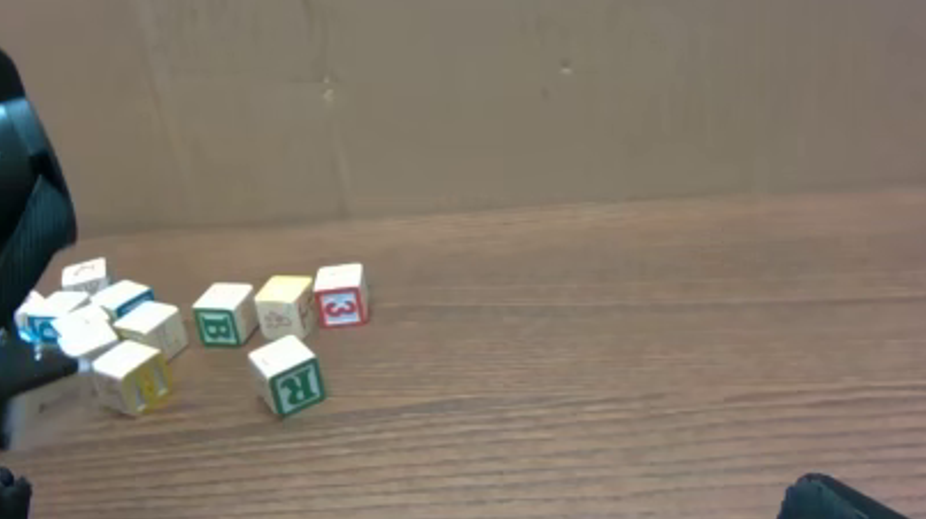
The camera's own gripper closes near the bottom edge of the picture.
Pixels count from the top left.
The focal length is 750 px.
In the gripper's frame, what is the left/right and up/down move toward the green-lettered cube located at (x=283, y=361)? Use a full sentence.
To line the gripper up with the green-lettered cube located at (x=283, y=361) in its own frame, it should move 78 millimetres left and 161 millimetres down.
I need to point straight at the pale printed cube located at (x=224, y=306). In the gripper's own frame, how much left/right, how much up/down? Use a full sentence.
The alignment correction needed for the pale printed cube located at (x=224, y=306) in the end effector's frame is 130 millimetres left and 168 millimetres down.
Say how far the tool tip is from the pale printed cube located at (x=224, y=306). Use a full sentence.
The distance separating the pale printed cube located at (x=224, y=306) from the fingertips is 403 millimetres.
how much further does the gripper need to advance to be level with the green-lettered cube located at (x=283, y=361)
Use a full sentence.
The gripper's remaining advance to be level with the green-lettered cube located at (x=283, y=361) is 270 millimetres.
